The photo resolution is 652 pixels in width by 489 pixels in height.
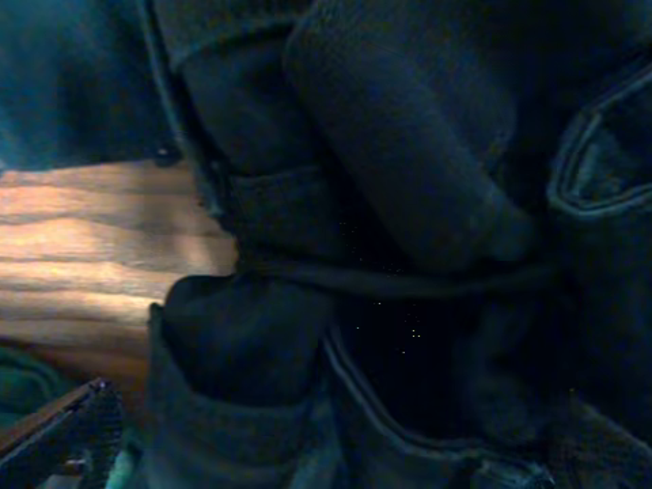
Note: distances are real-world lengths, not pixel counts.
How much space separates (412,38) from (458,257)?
35 millimetres

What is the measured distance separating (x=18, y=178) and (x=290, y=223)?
10.7 centimetres

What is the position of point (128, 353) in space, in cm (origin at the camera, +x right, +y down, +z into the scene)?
(-6.5, 3.6, 14.2)

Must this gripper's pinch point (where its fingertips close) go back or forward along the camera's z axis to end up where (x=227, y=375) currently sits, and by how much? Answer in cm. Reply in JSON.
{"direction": "back", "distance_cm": 1.7}

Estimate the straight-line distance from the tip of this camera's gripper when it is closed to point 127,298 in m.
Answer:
0.077

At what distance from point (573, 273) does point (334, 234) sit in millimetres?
41

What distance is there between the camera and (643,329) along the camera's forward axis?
7.5 cm

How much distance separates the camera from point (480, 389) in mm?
79

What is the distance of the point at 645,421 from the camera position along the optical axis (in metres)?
0.072

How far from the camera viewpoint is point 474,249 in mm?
71

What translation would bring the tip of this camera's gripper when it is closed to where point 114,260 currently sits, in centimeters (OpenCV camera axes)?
(-6.4, -2.9, 4.1)

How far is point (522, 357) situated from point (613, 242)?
25 millimetres

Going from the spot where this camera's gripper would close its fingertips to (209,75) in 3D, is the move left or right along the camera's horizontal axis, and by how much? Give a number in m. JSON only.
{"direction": "left", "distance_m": 0.017}

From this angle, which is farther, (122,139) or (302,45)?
(122,139)

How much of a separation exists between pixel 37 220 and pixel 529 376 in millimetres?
142

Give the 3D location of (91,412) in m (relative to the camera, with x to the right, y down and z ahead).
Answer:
(-0.045, 0.033, 0.084)

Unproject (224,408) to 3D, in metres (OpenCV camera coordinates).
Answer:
(-0.017, 0.028, 0.075)

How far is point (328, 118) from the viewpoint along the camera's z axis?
2.74 inches

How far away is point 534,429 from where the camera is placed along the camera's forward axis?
7.9cm

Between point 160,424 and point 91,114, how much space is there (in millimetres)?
70

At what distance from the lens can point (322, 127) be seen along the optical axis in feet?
0.233

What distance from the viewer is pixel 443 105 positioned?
70mm

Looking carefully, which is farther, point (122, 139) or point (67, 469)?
point (122, 139)

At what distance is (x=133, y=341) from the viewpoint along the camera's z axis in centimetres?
14.1

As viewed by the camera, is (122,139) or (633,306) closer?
(633,306)
